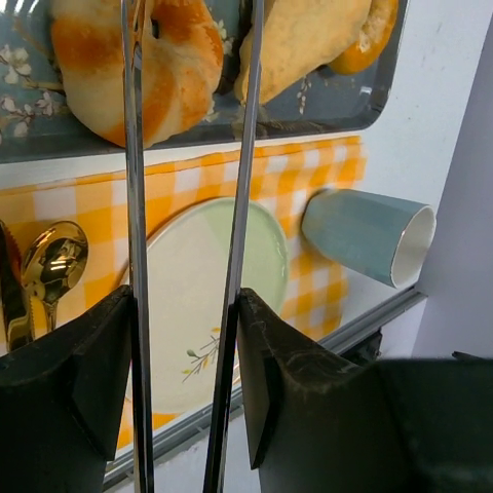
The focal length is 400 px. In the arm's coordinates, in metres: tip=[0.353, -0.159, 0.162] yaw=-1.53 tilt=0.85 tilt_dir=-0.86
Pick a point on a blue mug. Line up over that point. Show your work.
Blue mug: pixel (379, 235)
Where the gripper would land: (42, 211)
Error right in the image ≈ 0.261 m
Error up in the image ≈ -0.057 m
Image right, in the arm's axes = (cos(yaw), sin(yaw)) = (cos(-1.53), sin(-1.53)) = (0.041, -0.999)
Image up, in the arm's axes = (-sin(yaw), cos(yaw)) = (0.999, 0.041)
Move = error right * image right + error up * image up = 0.261 * (0.041, -0.999) + (-0.057) * (0.999, 0.041) = (-0.046, -0.263) m
Target = tip + move = (0.353, -0.159) + (-0.046, -0.263) = (0.307, -0.422) m
Length of the move = sqrt((-0.046)^2 + (-0.263)^2) = 0.267 m
Lined up to begin with (within 0.02 m)? 0.267 >= 0.02, so no
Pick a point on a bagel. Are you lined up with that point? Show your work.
Bagel: pixel (183, 55)
Where the gripper would land: (42, 211)
Error right in the image ≈ 0.085 m
Error up in the image ≈ 0.088 m
Image right, in the arm's axes = (cos(yaw), sin(yaw)) = (cos(-1.53), sin(-1.53)) = (0.041, -0.999)
Image up, in the arm's axes = (-sin(yaw), cos(yaw)) = (0.999, 0.041)
Move = error right * image right + error up * image up = 0.085 * (0.041, -0.999) + 0.088 * (0.999, 0.041) = (0.091, -0.081) m
Target = tip + move = (0.353, -0.159) + (0.091, -0.081) = (0.444, -0.240) m
Length of the move = sqrt(0.091^2 + (-0.081)^2) = 0.122 m
Lined up (within 0.02 m)? 0.122 >= 0.02, so no
